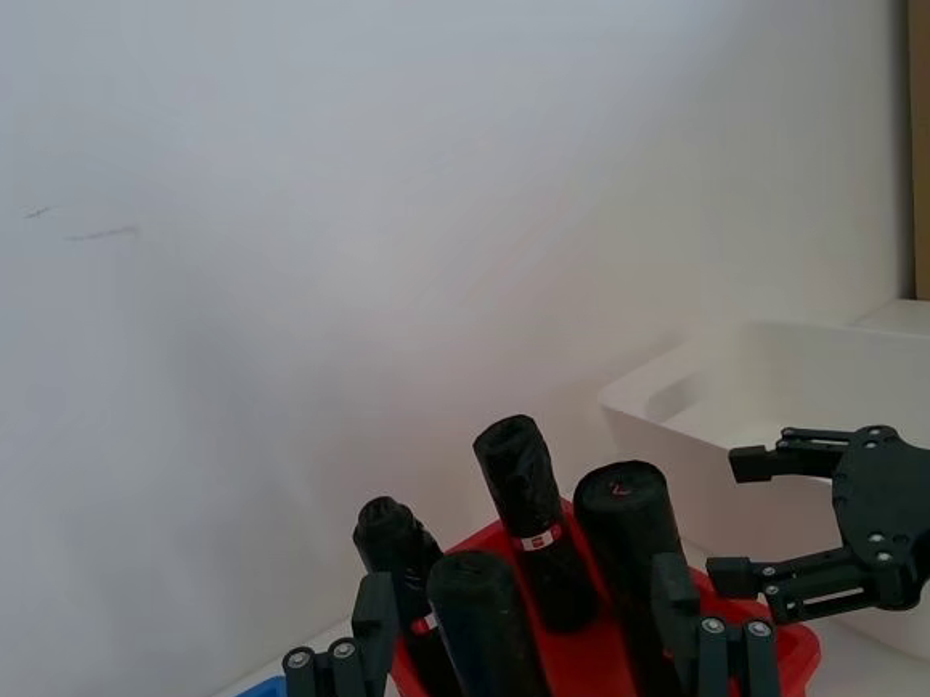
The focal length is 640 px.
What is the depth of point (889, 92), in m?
0.761
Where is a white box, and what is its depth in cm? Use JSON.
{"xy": [725, 392], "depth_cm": 60.7}
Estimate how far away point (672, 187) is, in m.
0.628
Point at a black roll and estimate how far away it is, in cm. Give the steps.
Position in the image: (471, 586)
Edge pixels: (449, 651), (528, 623)
Apparent size = √((528 − 449)² + (651 − 623)²) = 84 px
True size ≈ 3.7 cm
Depth = focal length × true size ÷ apparent size = 640 × 3.7 ÷ 84 = 28.2 cm
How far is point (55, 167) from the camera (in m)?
0.390
